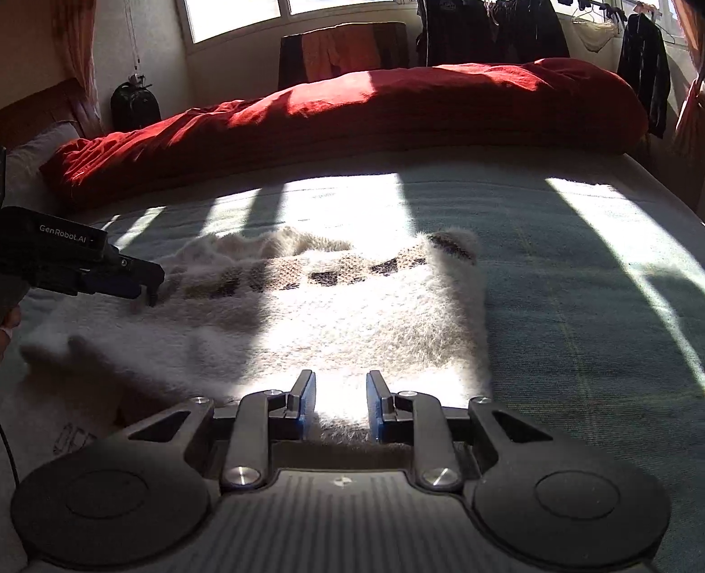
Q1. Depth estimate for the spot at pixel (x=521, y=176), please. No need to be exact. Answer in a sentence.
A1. Along the camera's viewing axis, the spot at pixel (x=521, y=176) is 0.5m out.

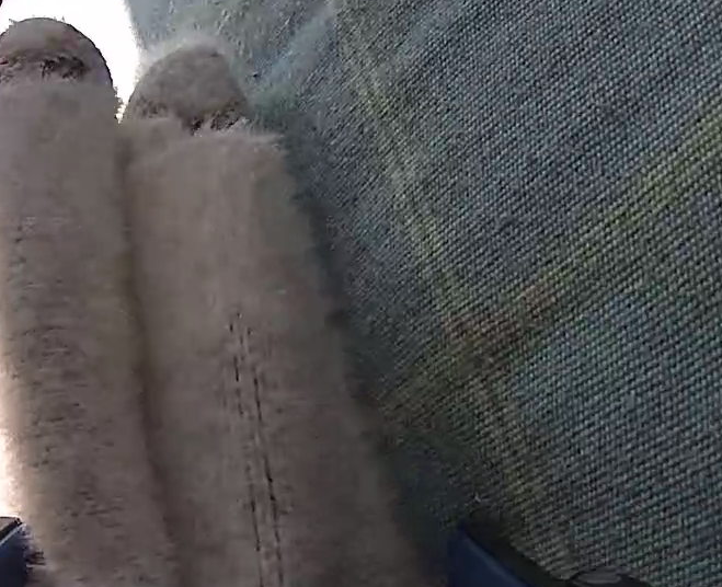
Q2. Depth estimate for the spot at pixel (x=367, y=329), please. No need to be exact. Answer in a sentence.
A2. Along the camera's viewing axis, the spot at pixel (x=367, y=329) is 0.2m out.

